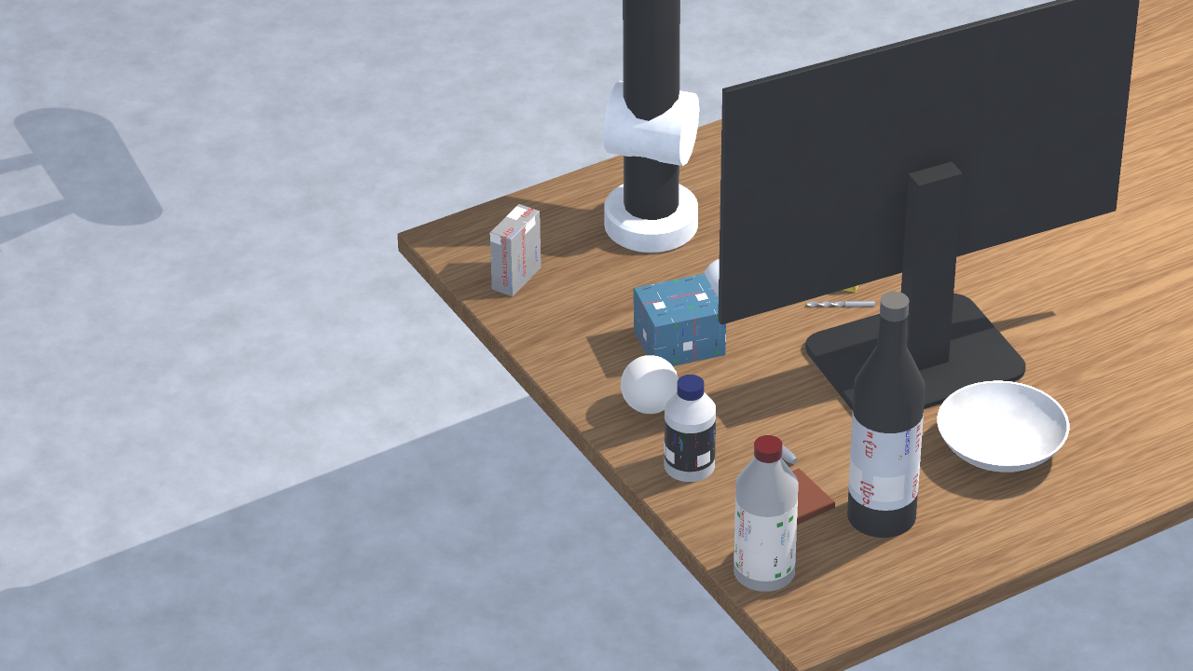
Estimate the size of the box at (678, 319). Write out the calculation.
True size ≈ 9.9 cm
Endpoints: (670, 280), (687, 362)
Size in pixels = √((687 − 670)² + (362 − 280)²) = 84 px
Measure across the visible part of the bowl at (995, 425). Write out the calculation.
True size ≈ 14.8 cm
Endpoints: (937, 421), (1068, 431)
Size in pixels = √((1068 − 937)² + (431 − 421)²) = 131 px
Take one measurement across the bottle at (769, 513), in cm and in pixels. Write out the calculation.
True size ≈ 6.4 cm
Endpoints: (735, 512), (796, 514)
Size in pixels = √((796 − 735)² + (514 − 512)²) = 61 px
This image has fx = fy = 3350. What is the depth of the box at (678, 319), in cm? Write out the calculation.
Depth = focal length × true size ÷ size in pixels = 3350 × 9.9 ÷ 84 = 394.8 cm
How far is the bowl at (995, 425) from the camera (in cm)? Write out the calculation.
Depth = focal length × true size ÷ size in pixels = 3350 × 14.8 ÷ 131 = 378.5 cm
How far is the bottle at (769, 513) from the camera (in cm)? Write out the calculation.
Depth = focal length × true size ÷ size in pixels = 3350 × 6.4 ÷ 61 = 351.5 cm
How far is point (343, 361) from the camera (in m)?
5.01
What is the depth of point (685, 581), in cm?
463.2
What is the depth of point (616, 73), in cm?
560.5
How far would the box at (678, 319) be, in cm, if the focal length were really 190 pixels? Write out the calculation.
Depth = focal length × true size ÷ size in pixels = 190 × 9.9 ÷ 84 = 22.4 cm
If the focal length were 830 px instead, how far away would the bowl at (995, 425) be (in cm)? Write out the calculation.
Depth = focal length × true size ÷ size in pixels = 830 × 14.8 ÷ 131 = 93.8 cm
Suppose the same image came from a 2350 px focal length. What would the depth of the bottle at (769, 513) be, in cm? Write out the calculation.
Depth = focal length × true size ÷ size in pixels = 2350 × 6.4 ÷ 61 = 246.6 cm
